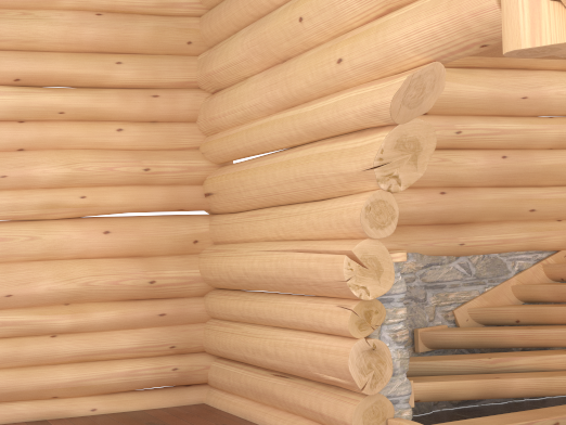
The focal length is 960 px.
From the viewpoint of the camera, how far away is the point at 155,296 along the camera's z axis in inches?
385

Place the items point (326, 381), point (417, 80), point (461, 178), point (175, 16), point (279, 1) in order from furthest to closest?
point (175, 16) > point (461, 178) > point (279, 1) > point (326, 381) > point (417, 80)

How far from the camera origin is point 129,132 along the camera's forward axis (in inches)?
382

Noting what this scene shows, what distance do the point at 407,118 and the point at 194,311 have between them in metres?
3.97

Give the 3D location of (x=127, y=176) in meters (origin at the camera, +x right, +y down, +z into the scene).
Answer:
(-1.58, -0.37, 9.65)

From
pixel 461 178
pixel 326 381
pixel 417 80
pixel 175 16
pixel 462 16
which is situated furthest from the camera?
pixel 175 16

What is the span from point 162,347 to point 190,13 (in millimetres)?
3487

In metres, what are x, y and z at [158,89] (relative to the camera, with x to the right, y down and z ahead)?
(-1.28, -1.27, 9.86)

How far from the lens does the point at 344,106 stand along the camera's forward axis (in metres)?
7.20

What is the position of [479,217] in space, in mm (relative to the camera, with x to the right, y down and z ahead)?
(1842, 48, 9232)

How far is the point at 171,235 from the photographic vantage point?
9.88m

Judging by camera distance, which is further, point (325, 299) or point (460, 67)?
point (460, 67)

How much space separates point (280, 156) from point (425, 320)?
2.07 m

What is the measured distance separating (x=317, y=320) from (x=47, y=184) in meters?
3.31

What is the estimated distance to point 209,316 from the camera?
9.98 meters

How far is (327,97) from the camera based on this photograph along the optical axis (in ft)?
24.8

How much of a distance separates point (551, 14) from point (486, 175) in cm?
414

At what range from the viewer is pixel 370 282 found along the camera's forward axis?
7.24 m

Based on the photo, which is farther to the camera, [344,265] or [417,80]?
[344,265]

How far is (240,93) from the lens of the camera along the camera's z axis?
29.4 ft

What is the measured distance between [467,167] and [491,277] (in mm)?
1087

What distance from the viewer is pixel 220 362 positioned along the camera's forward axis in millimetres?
9828

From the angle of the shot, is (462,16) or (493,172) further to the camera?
(493,172)
